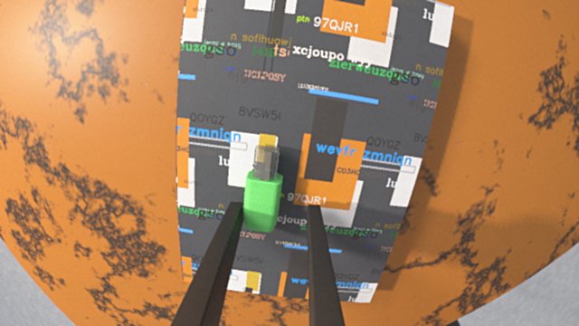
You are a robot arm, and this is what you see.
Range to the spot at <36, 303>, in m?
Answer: 1.550
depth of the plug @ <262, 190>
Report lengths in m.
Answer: 0.146
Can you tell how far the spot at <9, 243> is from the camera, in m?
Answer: 0.215
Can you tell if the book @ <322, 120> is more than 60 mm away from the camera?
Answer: yes
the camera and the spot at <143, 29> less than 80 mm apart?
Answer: no
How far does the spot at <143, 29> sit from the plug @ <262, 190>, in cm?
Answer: 11.4
